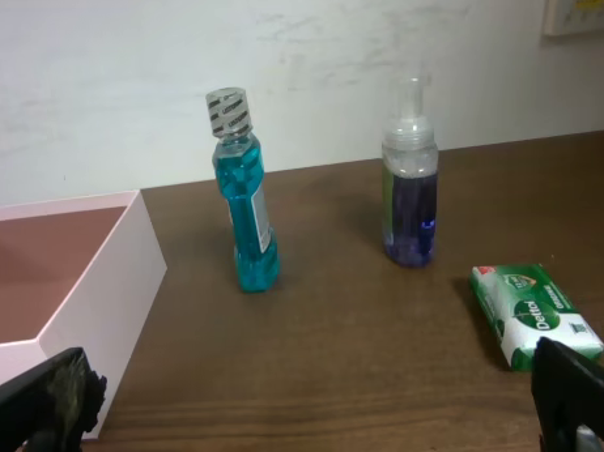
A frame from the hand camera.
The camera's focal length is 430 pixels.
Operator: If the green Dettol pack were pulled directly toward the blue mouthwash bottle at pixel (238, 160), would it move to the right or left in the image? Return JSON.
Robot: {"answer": "left"}
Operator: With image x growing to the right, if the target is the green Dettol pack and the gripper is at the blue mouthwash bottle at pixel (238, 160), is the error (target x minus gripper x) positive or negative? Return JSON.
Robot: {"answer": "positive"}
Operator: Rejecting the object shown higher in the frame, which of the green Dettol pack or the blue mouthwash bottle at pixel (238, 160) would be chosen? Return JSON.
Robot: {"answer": "the green Dettol pack"}
